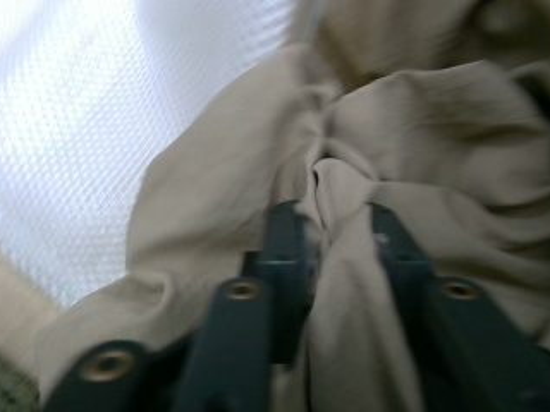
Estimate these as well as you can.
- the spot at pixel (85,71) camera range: 222 mm
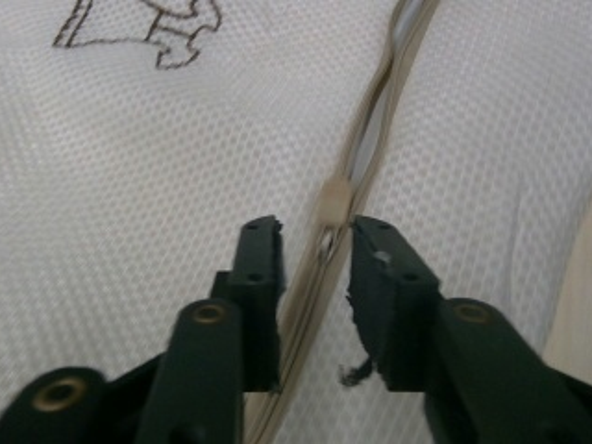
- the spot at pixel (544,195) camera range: 142 mm
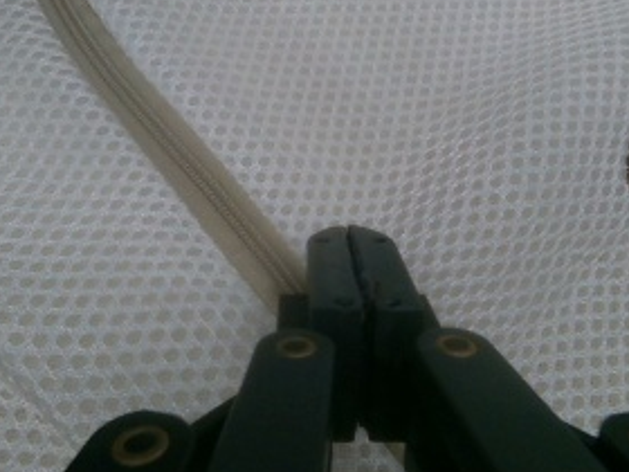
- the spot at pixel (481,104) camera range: 131 mm
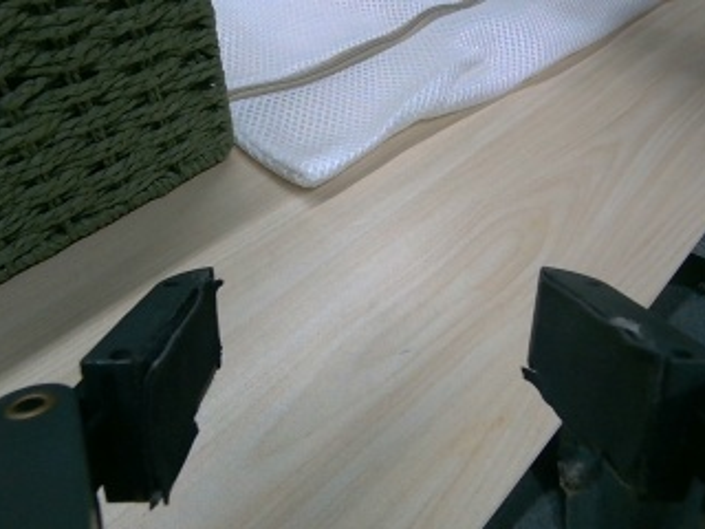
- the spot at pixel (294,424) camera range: 167 mm
